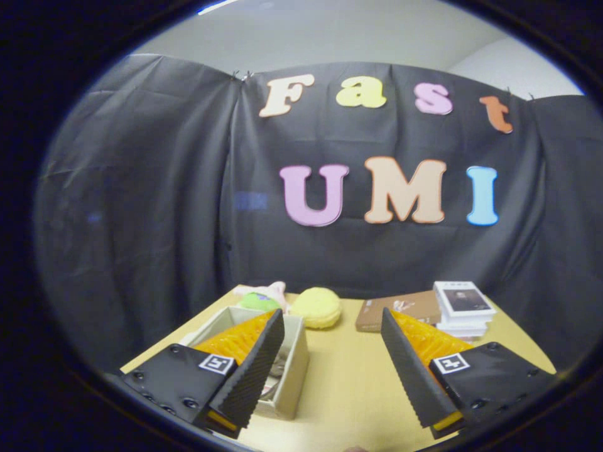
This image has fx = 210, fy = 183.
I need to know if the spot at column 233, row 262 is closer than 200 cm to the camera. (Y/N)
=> Y
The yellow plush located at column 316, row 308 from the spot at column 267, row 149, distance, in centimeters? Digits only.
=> 87
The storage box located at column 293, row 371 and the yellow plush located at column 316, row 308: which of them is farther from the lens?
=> yellow plush
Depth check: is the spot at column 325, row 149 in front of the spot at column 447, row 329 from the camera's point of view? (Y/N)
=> N
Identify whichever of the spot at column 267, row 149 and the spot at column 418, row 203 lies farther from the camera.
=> spot at column 267, row 149
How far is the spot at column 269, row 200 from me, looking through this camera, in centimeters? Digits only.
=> 100
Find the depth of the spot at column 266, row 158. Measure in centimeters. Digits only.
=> 100
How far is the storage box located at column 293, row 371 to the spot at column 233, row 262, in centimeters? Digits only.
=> 80
